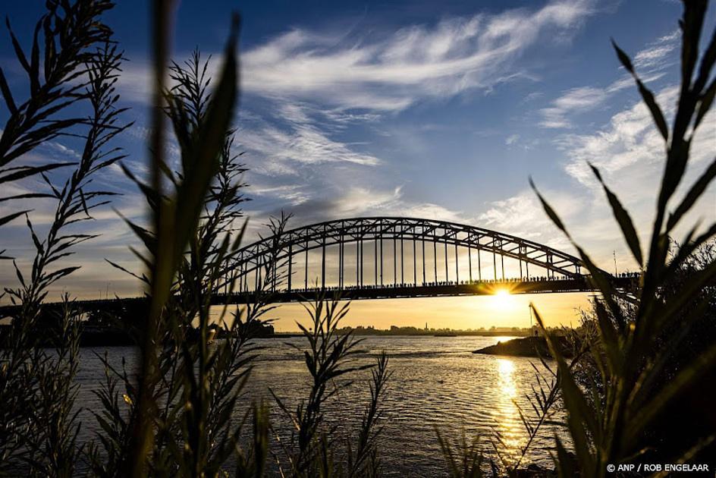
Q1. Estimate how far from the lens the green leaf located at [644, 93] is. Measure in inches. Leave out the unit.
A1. 17

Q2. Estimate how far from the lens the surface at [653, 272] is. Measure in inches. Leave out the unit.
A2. 17

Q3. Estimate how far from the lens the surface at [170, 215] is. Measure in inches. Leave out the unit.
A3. 16

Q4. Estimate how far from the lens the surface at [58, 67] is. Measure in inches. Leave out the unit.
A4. 18

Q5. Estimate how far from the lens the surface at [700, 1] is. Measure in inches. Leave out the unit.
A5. 17

